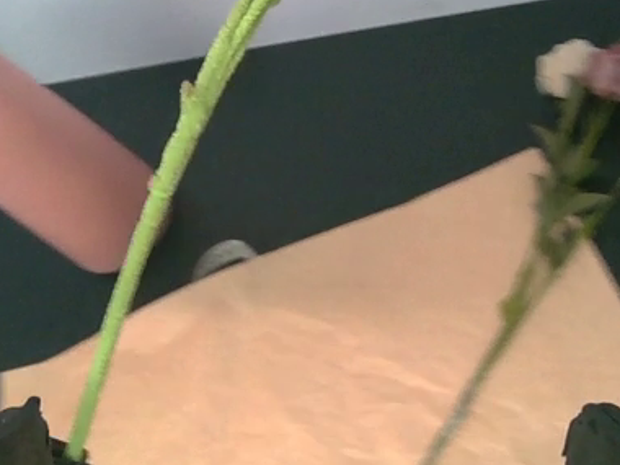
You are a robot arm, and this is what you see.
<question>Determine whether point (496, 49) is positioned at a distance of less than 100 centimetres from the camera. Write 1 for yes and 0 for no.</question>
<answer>1</answer>
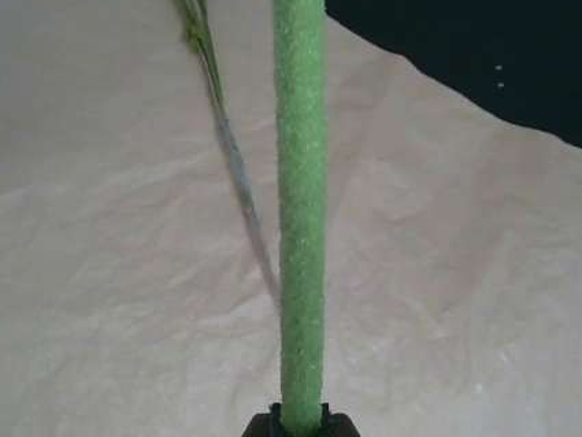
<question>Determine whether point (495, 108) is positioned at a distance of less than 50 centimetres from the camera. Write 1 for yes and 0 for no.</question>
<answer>1</answer>
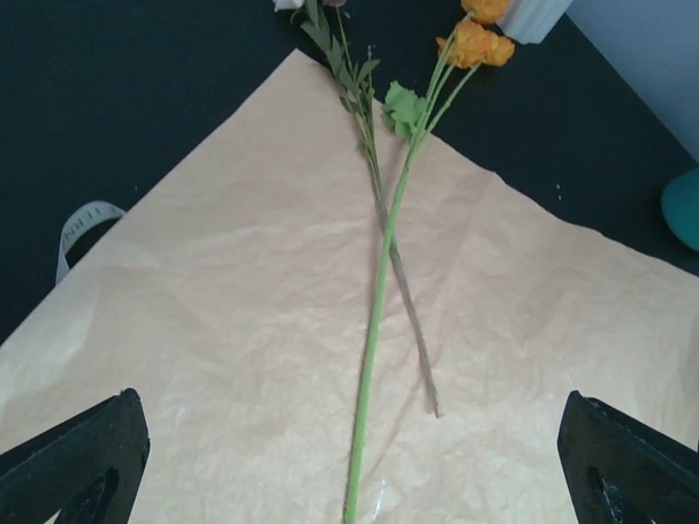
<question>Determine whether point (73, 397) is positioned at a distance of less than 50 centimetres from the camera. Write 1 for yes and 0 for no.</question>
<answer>1</answer>
